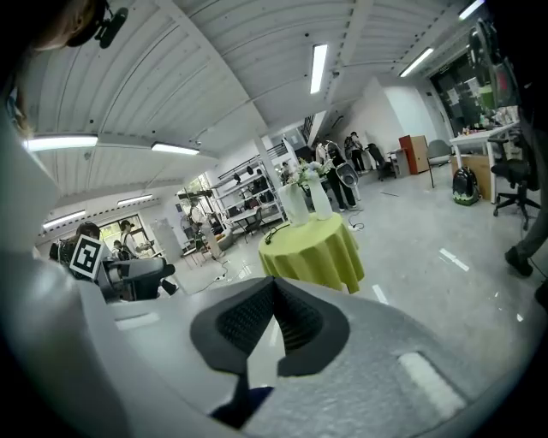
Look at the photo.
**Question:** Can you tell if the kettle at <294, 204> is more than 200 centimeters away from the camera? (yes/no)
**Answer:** No.

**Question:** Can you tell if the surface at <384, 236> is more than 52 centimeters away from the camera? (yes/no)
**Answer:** Yes.

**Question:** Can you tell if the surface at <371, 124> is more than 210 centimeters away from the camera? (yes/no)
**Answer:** Yes.

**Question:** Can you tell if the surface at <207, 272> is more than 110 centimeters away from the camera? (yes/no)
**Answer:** Yes.

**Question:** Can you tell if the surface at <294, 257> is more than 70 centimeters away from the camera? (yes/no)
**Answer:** No.

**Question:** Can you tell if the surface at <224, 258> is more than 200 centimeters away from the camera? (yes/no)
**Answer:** Yes.

